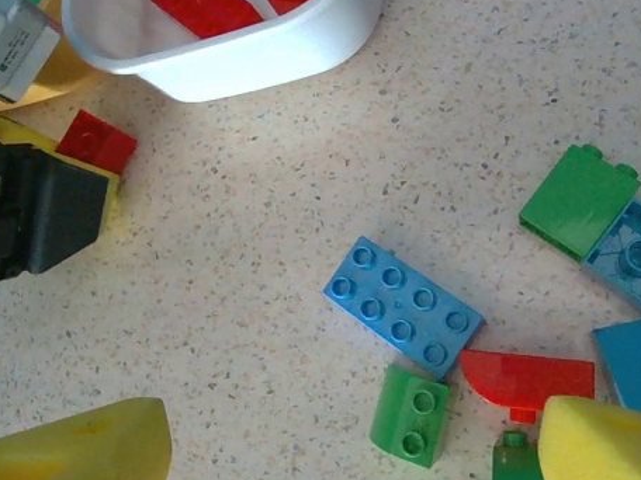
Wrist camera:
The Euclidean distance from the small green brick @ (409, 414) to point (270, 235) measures 116 mm.
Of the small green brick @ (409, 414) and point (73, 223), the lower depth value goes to the small green brick @ (409, 414).
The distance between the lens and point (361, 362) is 252 mm.
